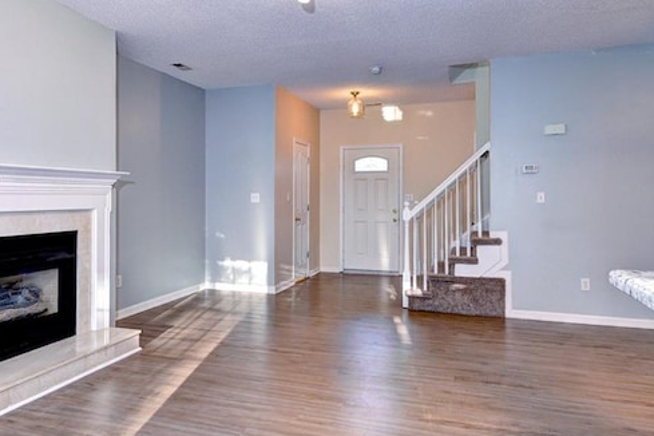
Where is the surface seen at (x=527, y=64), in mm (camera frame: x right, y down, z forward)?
(1918, -1472, 4858)

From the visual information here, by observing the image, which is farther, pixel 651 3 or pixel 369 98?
pixel 369 98

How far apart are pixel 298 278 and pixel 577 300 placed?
347 centimetres

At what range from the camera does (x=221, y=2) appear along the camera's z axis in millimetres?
3342

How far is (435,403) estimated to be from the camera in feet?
9.09

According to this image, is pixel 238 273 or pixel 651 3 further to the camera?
pixel 238 273

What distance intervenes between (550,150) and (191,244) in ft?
13.1

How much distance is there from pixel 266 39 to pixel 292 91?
7.17 ft

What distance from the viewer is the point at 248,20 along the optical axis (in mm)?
3712

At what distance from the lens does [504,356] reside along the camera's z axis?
365 centimetres

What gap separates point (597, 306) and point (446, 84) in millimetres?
2977

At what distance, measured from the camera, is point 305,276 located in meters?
7.17

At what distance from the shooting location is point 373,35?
13.5 feet

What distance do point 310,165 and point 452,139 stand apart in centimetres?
211

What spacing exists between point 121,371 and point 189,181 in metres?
2.99

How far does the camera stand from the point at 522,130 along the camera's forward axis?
16.0ft

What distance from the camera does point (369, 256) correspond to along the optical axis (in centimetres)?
778

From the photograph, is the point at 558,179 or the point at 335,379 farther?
the point at 558,179

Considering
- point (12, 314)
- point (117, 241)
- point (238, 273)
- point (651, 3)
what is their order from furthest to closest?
point (238, 273) > point (117, 241) > point (651, 3) > point (12, 314)

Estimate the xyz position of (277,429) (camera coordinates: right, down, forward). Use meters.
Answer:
(-0.25, 1.05, 2.40)

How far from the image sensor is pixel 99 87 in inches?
142

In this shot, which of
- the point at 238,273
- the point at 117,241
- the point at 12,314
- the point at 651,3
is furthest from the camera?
the point at 238,273

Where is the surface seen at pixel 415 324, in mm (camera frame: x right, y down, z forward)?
(806, 981, 4555)
